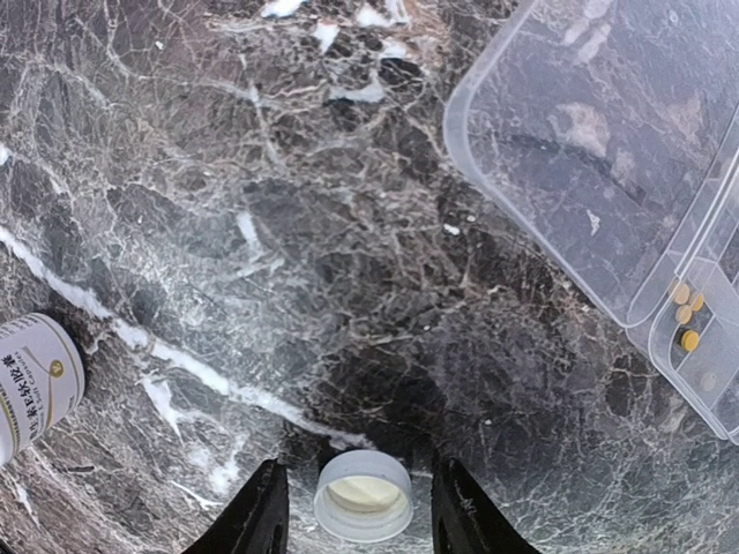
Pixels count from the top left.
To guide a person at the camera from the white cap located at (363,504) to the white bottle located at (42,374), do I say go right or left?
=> Left.
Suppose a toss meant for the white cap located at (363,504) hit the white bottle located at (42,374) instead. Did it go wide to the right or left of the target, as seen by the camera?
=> Left.
